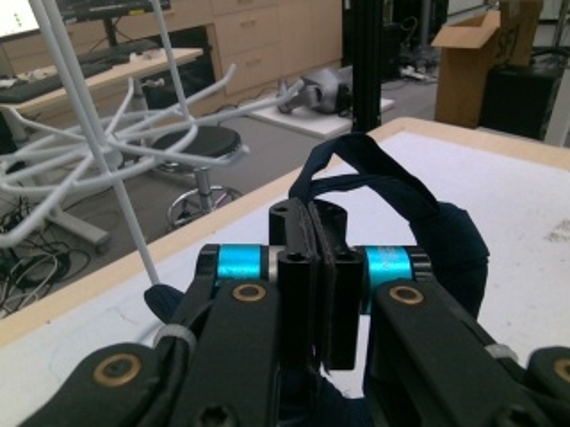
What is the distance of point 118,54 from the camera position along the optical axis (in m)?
1.624

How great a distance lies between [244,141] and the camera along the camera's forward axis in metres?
2.489

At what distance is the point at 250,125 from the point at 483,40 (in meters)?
1.476

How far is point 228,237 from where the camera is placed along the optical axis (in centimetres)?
46.5

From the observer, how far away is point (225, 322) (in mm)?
63

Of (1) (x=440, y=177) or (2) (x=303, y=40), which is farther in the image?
(2) (x=303, y=40)

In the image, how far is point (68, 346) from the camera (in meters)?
0.345

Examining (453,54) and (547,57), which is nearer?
(453,54)

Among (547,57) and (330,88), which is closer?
(330,88)

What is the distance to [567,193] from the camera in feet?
1.578

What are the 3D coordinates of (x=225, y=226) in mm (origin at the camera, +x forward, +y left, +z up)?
(487, 76, -17)

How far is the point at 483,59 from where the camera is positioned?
2016mm

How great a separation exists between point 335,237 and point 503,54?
2.464m

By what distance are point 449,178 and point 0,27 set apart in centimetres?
158.7

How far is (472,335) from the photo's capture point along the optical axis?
6.2 cm

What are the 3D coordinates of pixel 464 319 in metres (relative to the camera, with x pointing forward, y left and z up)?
(0.068, -0.031, -0.018)

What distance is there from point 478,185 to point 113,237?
5.246 ft

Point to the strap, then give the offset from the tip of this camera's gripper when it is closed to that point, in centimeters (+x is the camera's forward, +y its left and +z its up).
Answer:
[389,189], offset (1.0, -2.8, 1.5)
